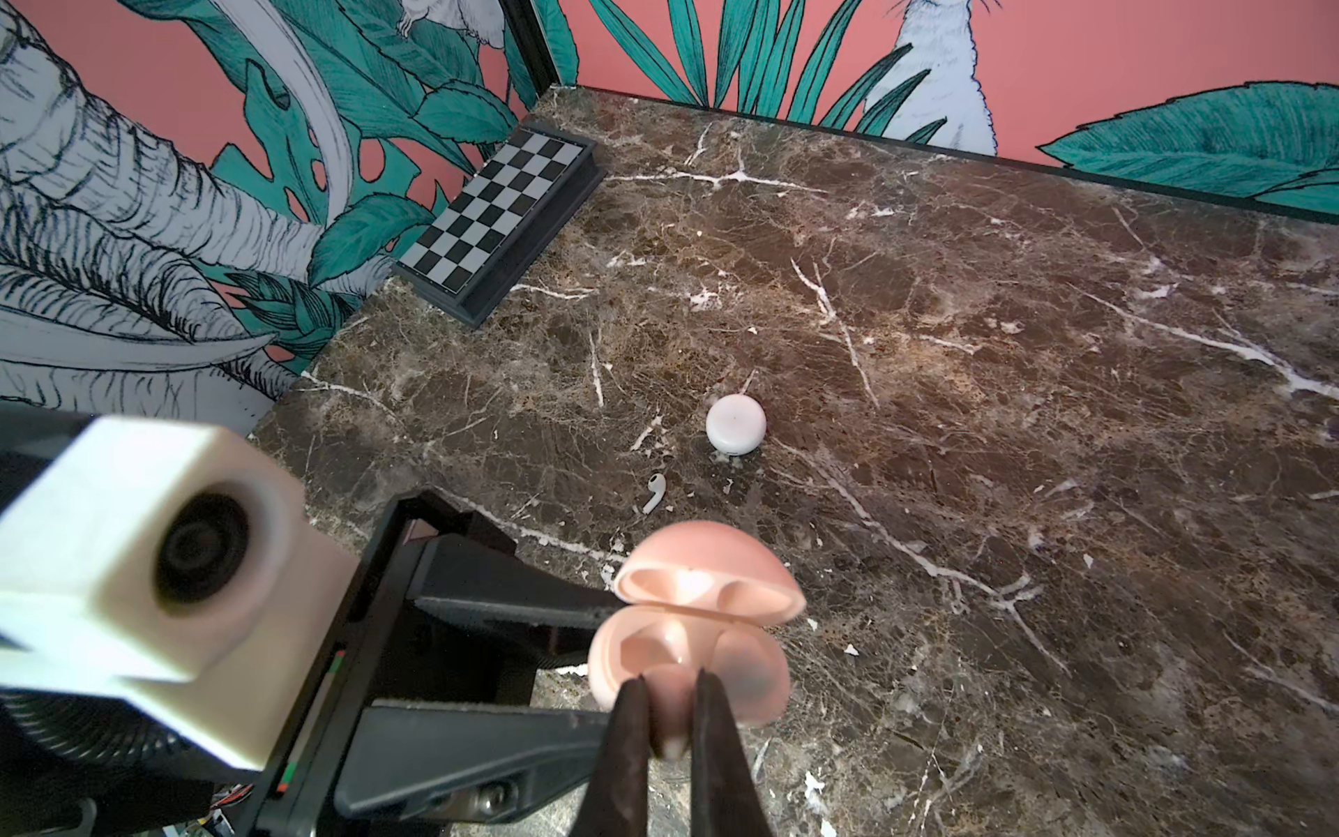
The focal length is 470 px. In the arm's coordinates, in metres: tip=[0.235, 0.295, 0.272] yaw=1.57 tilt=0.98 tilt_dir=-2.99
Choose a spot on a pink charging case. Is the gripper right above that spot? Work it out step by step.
Pink charging case: at (753, 677)
Going straight down, the gripper lands at: (745, 704)
Gap right in the picture ≈ 0.018 m
Gap up in the picture ≈ 0.005 m
Picture right, in the arm's axes = (cos(yaw), sin(yaw)) = (cos(1.57), sin(1.57)) = (0.001, 1.000)
Picture up, in the arm's axes = (-sin(yaw), cos(yaw)) = (-1.000, 0.001)
Move = gap right × picture right + gap up × picture up = 0.018 × (0.001, 1.000) + 0.005 × (-1.000, 0.001) = (-0.005, 0.018) m
Goal = tip + move = (0.235, 0.295) + (-0.005, 0.018) = (0.230, 0.313) m
Length of the move = √((-0.005)² + 0.018²) = 0.019 m
Lined up (within 0.02 m)? 0.019 < 0.02, so yes
